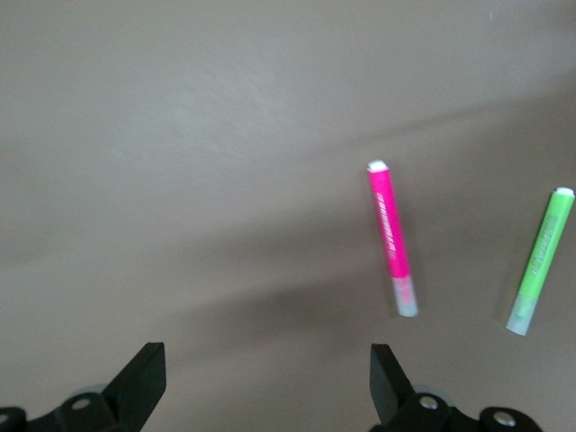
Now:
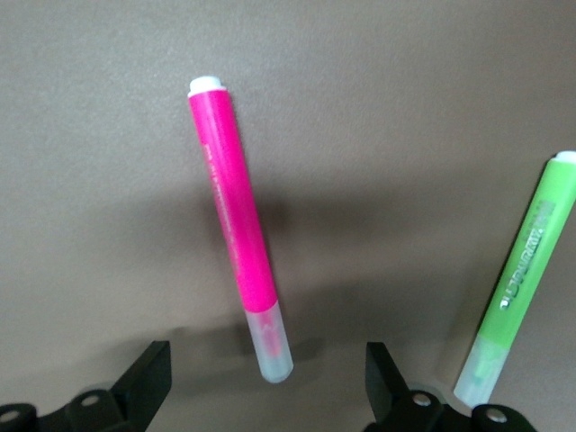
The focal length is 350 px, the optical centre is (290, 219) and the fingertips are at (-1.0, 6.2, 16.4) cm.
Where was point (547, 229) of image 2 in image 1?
[554, 230]
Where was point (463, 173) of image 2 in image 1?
[505, 200]
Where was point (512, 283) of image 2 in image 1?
[536, 261]
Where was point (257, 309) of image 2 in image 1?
[400, 275]
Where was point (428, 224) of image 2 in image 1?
[487, 228]
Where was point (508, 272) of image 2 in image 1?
[534, 254]
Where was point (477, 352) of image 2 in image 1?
[518, 302]
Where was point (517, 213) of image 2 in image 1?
[537, 222]
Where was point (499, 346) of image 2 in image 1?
[531, 298]
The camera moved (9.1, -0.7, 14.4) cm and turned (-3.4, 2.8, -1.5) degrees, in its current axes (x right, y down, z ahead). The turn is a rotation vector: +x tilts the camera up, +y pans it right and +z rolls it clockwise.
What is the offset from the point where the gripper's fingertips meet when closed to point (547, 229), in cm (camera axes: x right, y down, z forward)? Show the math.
Same point in image 1: (554, 230)
Lens distortion: small, but there's too little parallax to triangulate reliably
Depth: about 15.6 cm
Right of the camera: about 11.6 cm
Down from the camera: about 0.4 cm
Offset = (right, down, depth) - fingertips = (11.6, 0.4, 15.6) - (-1.0, 6.2, 16.4) = (12.6, -5.8, -0.8) cm
If I closed now, would that point be between the fingertips? no
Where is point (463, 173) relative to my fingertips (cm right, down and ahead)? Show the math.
Same point in image 1: (505, 200)
Lens distortion: small, but there's too little parallax to triangulate reliably
Depth: about 16.0 cm
Right of the camera = (x - centre x) * depth / focal length = (463 - 290) * 16.0 / 350 = 7.9 cm
Down from the camera = (y - centre y) * depth / focal length = (173 - 219) * 16.0 / 350 = -2.1 cm
Offset = (right, down, depth) - fingertips = (7.9, -2.1, 16.0) - (-1.0, 6.2, 16.4) = (8.9, -8.3, -0.4) cm
If I closed now, would that point be between the fingertips? no
